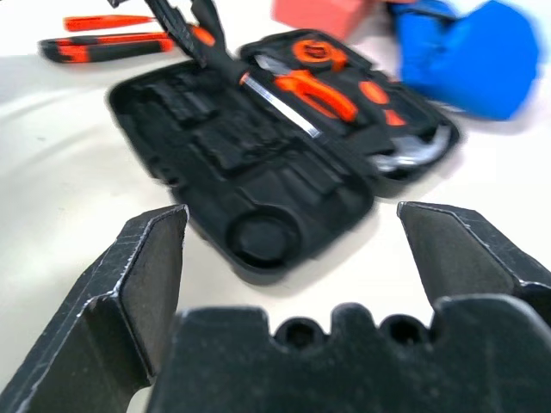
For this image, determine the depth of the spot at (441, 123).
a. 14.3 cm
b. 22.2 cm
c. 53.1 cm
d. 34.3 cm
d. 34.3 cm
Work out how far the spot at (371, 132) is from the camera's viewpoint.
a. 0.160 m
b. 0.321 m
b. 0.321 m
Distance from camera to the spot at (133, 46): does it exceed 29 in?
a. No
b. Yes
a. No
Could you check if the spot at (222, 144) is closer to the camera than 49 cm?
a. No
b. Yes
b. Yes
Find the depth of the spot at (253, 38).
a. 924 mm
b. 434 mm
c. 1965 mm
b. 434 mm
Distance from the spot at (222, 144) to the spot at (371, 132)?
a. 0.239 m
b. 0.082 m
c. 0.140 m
c. 0.140 m
